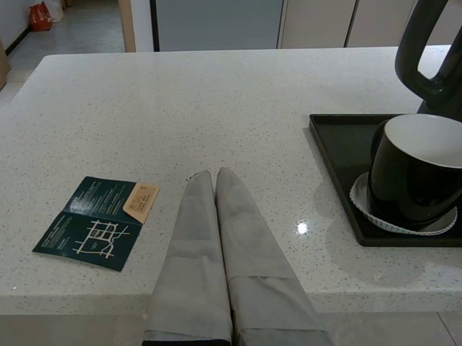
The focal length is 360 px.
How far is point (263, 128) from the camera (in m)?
0.531
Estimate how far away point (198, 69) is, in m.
0.684
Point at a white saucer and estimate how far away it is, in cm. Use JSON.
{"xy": [441, 225], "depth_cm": 35.8}
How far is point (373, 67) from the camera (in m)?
0.661
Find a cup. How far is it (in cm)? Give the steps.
Pixel: (431, 152)
Endpoints: (410, 228), (443, 117)
Span in pixels = √((443 - 410)² + (228 - 117)²) = 116 px
Physical span ≈ 11.5 cm
Distance from the camera = focal length · physical span / span in pixels = 360 · 11.5 / 116 = 35.7 cm
